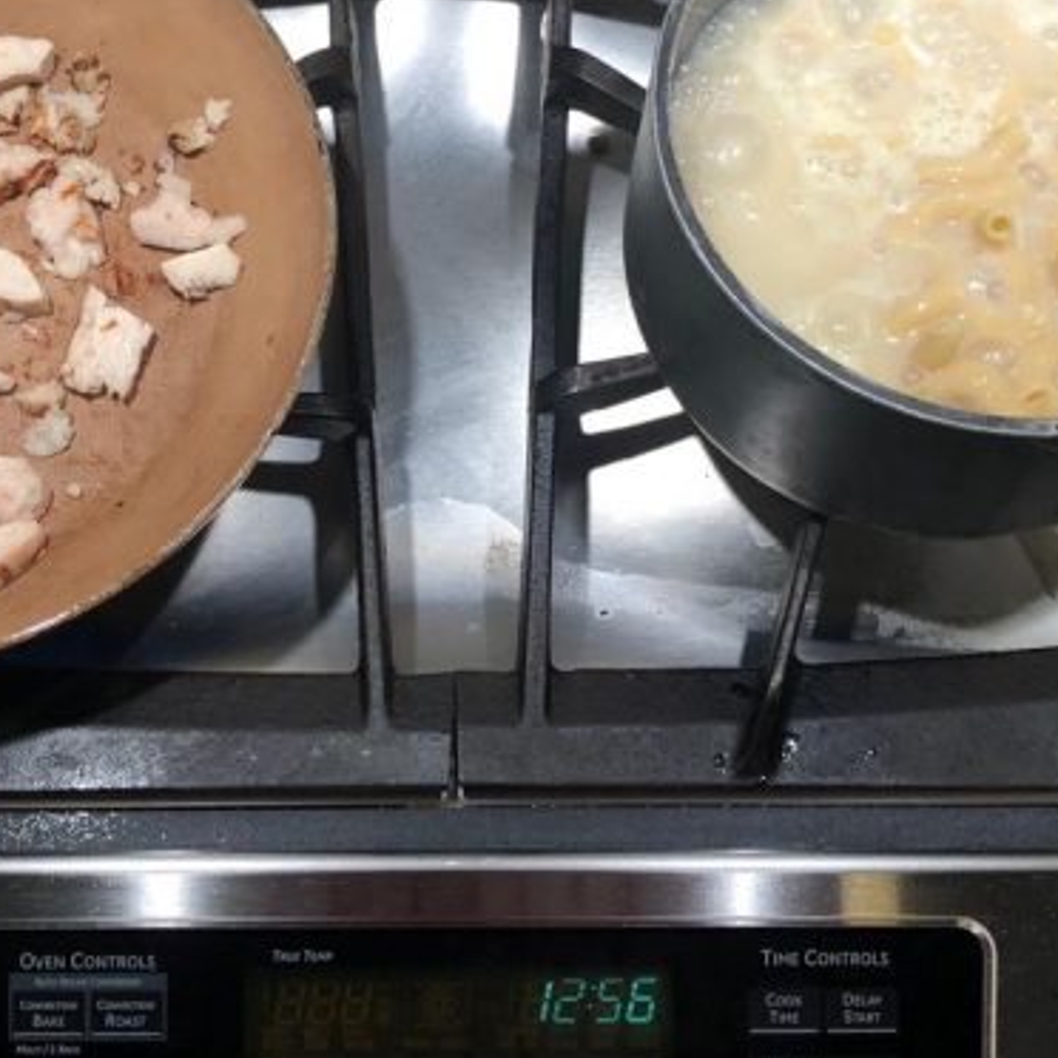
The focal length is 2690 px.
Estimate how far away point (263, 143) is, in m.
0.828
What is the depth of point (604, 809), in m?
0.768
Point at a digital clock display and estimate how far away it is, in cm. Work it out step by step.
Position in the image: (459, 1016)
Edge pixels: (248, 1022), (669, 1016)
Apparent span = sqrt((669 - 248)^2 + (1022 - 1016)^2) = 421 px
Physical span: about 11.8 cm
Distance from the camera = focal length * physical span / apparent span = 2690 * 11.8 / 421 = 75.4 cm
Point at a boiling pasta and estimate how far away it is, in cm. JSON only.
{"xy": [979, 174], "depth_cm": 81.0}
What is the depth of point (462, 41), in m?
0.908
